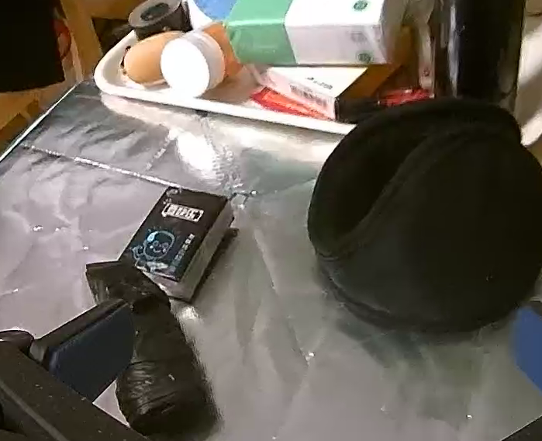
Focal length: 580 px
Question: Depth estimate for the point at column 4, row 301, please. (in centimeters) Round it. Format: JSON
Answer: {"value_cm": 40}

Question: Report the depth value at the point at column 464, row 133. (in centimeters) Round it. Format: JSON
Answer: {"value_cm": 30}

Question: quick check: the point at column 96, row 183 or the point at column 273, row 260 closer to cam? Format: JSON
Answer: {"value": "point at column 273, row 260"}

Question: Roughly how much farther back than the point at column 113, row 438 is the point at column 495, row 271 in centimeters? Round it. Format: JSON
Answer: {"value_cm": 24}

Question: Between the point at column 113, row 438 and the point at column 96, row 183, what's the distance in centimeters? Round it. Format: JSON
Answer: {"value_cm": 42}

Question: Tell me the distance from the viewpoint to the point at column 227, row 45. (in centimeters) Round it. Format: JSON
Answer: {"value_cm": 48}

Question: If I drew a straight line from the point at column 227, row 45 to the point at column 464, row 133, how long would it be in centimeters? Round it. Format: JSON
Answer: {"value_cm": 25}

